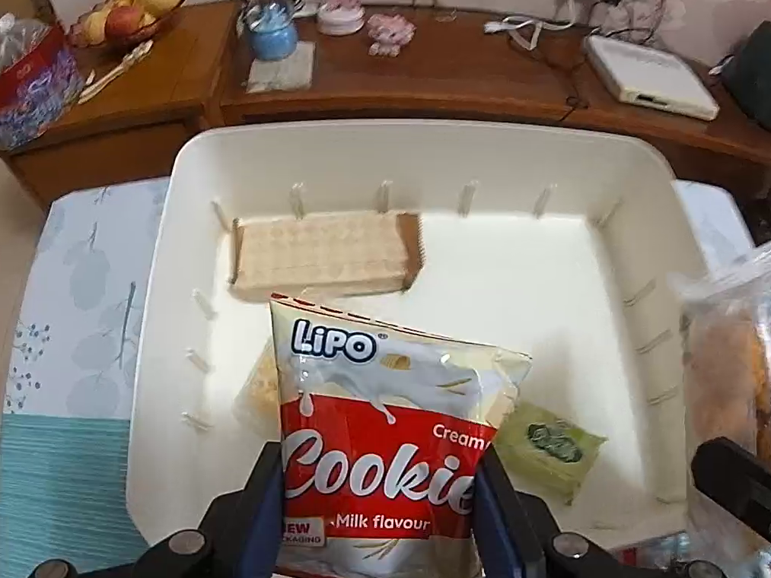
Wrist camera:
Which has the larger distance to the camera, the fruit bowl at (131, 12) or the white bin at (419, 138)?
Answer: the fruit bowl
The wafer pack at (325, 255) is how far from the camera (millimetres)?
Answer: 304 millimetres
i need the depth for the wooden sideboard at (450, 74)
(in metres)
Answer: 0.846 metres
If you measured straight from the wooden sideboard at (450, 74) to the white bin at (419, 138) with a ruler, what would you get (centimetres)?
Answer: 72.6 centimetres
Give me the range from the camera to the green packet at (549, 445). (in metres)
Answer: 0.254 metres
